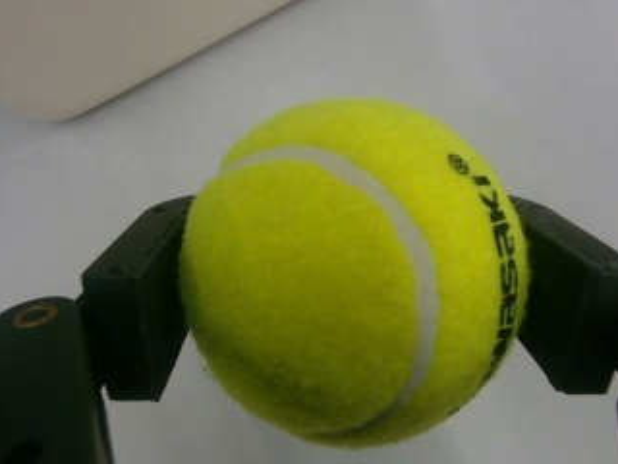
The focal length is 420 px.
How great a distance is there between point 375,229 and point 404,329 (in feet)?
0.045

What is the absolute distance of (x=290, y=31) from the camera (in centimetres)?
22.9

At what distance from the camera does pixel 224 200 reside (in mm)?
65

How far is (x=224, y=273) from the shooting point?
0.062 meters

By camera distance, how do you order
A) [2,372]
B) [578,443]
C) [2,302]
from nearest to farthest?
[2,372]
[578,443]
[2,302]

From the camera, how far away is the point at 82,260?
217 mm

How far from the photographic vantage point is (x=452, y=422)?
18.8 cm

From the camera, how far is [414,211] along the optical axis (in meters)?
0.056

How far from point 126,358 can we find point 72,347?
0.012 meters

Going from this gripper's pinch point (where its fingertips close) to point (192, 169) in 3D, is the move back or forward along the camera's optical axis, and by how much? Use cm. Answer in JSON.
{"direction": "forward", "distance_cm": 10.8}

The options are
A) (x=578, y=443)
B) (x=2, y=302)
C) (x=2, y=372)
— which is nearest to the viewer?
(x=2, y=372)

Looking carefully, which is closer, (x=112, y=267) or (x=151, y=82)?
(x=112, y=267)

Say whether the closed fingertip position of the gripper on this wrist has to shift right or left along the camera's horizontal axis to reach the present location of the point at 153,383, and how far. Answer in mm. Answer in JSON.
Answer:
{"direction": "left", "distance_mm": 37}

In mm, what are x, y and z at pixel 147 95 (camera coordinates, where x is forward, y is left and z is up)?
(229, 88, 74)

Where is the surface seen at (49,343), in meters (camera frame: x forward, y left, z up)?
(0.062, 0.039, -0.017)

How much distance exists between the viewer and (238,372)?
0.065 meters

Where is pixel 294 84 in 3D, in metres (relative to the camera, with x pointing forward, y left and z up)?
(0.223, 0.008, 0.079)

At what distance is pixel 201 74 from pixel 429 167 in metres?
0.200

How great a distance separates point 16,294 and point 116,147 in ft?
0.301

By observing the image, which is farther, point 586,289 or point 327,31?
point 327,31

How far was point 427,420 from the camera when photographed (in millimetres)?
64

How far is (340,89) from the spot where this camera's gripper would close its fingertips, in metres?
0.135

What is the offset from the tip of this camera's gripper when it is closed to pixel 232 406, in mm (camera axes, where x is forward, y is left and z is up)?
(86, 46, -76)

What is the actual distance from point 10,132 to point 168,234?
0.695ft

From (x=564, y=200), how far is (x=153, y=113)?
215mm

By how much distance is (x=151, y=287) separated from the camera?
72 mm

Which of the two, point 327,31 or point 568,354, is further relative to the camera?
point 327,31
